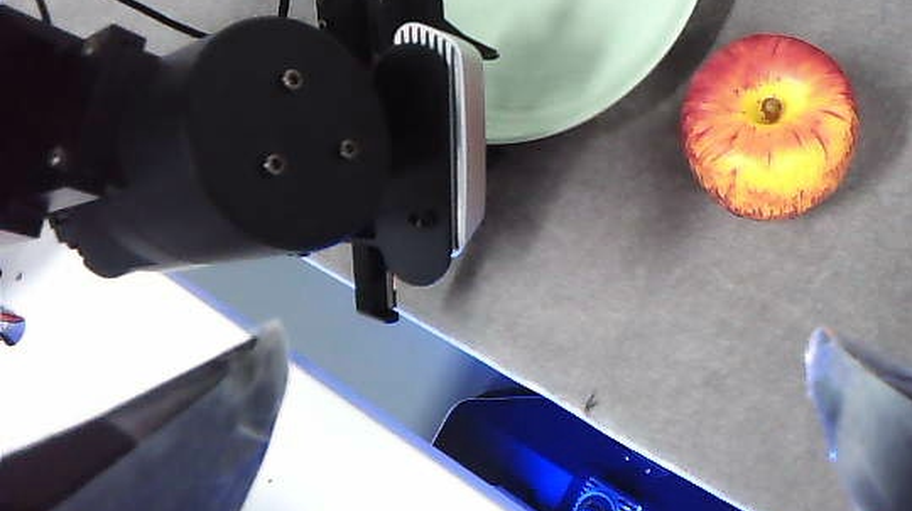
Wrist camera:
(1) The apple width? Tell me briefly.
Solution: Roughly 0.065 m.
